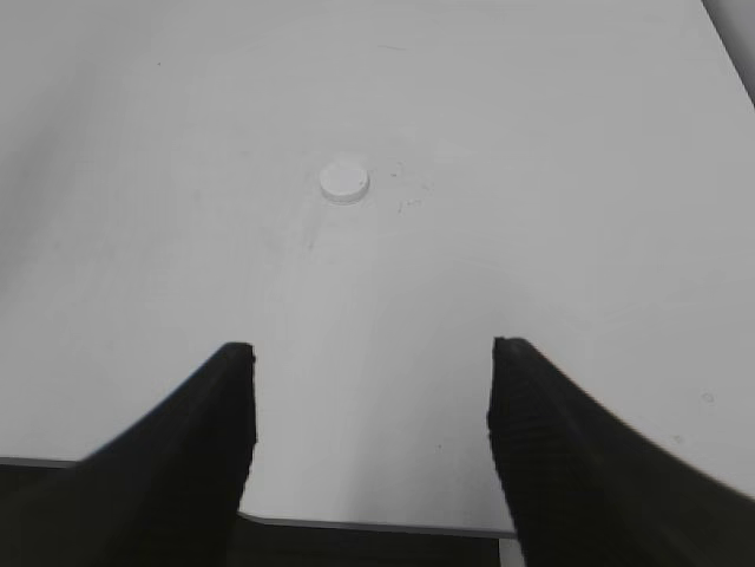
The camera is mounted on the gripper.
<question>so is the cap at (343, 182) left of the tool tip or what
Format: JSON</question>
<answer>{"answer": true}</answer>
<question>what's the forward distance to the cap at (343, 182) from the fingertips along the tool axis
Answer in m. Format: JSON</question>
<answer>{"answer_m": 0.341}</answer>
